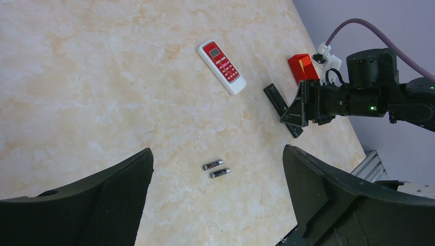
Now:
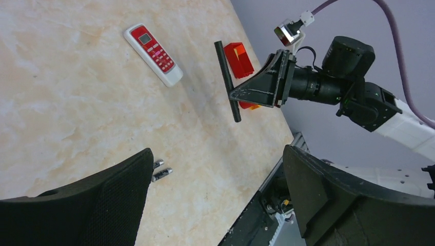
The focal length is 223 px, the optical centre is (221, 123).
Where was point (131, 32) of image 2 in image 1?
[203, 47]
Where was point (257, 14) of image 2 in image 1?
[326, 25]
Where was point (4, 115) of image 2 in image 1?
[111, 111]
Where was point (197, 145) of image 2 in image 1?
[255, 150]
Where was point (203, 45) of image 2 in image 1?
[268, 57]
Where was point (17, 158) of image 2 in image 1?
[115, 143]
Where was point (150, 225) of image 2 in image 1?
[206, 216]
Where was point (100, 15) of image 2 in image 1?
[180, 35]
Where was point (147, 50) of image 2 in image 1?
[216, 62]
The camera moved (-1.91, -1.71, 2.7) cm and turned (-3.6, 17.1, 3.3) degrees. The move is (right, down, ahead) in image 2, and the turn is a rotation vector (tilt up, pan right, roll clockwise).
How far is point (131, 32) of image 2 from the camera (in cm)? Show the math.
Match in image 1: (203, 47)
Lens distortion: small
With the camera's turn undone = (203, 47) rotated by (3.6, -17.1, -3.3) degrees = (125, 28)
Shift in x = 125 − 131 = -6 px, too small to triangulate
Depth ≈ 41.4 cm
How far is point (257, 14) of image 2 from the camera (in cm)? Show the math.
Match in image 1: (326, 25)
Lens distortion: small
With the camera's turn undone = (326, 25) rotated by (3.6, -17.1, -3.3) degrees = (249, 13)
Shift in x = 249 − 257 = -8 px, too small to triangulate
Depth ≈ 79.7 cm
